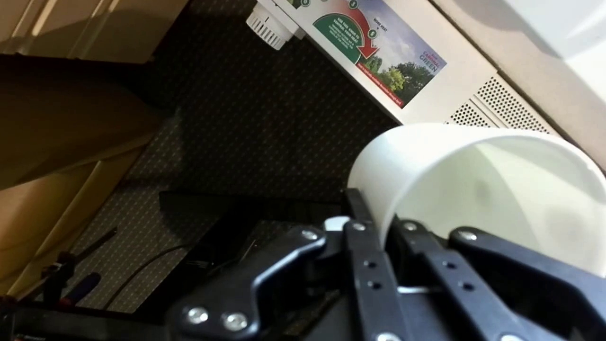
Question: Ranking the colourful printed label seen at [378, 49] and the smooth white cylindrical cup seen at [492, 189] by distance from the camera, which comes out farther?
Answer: the colourful printed label

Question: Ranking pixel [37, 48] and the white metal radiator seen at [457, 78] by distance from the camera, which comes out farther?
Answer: pixel [37, 48]

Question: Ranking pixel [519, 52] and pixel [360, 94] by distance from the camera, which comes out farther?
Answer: pixel [360, 94]

